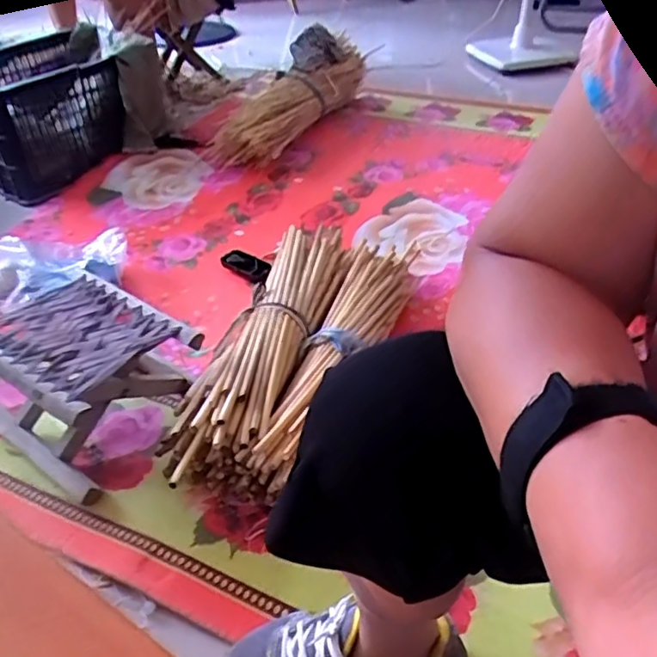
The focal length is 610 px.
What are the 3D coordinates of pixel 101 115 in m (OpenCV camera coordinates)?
(-0.622, -0.582, 1.666)

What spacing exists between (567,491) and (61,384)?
0.712 metres

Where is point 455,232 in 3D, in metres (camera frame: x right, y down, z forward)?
(0.275, -0.208, 1.323)

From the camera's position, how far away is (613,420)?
0.199 m

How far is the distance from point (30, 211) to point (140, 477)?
0.923 metres

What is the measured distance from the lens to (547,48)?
243.8 cm

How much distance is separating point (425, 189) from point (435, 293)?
1.528ft

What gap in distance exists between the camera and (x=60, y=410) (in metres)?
0.752

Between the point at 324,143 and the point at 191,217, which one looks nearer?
the point at 191,217

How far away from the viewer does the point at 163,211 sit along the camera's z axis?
1.403 meters

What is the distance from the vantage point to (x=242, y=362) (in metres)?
0.876

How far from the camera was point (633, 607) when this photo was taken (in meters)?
0.151

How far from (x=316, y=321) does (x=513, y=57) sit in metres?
1.846

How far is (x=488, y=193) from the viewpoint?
1445 millimetres

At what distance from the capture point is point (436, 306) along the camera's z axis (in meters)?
1.113

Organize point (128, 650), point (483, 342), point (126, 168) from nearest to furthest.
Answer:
1. point (483, 342)
2. point (128, 650)
3. point (126, 168)

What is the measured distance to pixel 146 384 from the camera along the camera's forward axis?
0.901 m

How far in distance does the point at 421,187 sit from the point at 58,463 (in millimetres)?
1041

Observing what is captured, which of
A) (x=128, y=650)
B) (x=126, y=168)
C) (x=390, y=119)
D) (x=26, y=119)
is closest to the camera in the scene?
(x=128, y=650)

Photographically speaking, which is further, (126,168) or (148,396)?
(126,168)

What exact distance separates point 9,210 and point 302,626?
133.1 cm

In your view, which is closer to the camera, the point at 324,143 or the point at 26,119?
the point at 26,119

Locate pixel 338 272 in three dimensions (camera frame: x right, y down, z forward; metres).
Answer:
(0.018, -0.103, 1.110)
